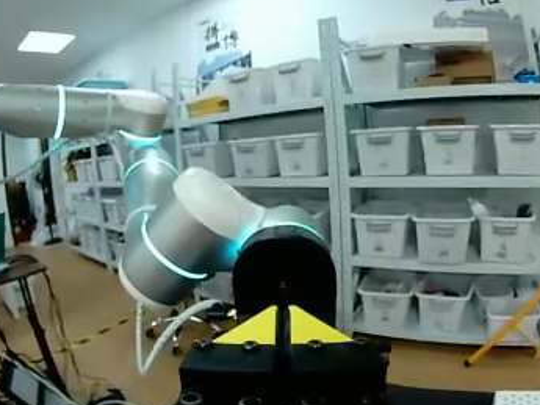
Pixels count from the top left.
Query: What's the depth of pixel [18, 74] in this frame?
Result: 3.66 meters
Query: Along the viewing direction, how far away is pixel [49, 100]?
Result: 0.48 meters
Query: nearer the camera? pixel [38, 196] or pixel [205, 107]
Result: pixel [205, 107]
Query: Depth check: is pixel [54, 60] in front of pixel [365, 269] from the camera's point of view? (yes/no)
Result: no
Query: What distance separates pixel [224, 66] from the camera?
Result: 2.55 meters
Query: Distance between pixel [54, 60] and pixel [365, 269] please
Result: 4.55 meters
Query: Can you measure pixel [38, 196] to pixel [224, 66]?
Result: 4.39 meters
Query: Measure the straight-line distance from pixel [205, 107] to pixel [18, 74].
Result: 3.96 meters
